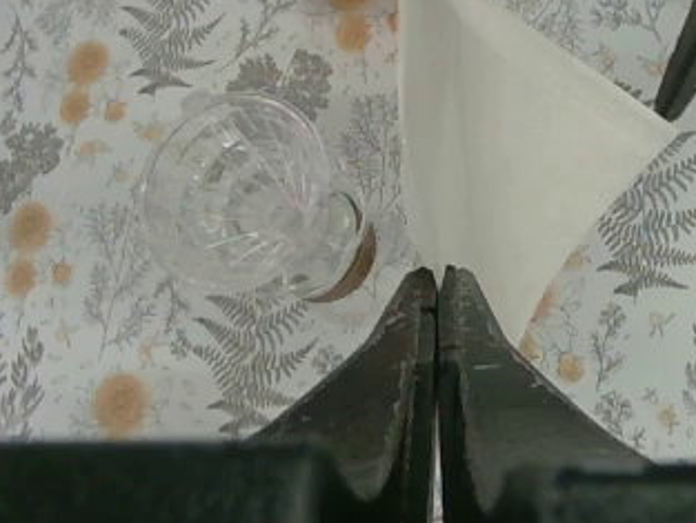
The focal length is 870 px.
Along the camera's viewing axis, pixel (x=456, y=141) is 6.7 inches out.
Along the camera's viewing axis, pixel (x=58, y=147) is 29.7 inches out.
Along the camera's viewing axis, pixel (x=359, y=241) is 20.5 inches out.
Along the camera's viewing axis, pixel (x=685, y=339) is 22.1 inches out.
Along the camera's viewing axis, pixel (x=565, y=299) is 23.3 inches out.
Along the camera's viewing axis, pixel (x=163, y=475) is 1.4 inches out.
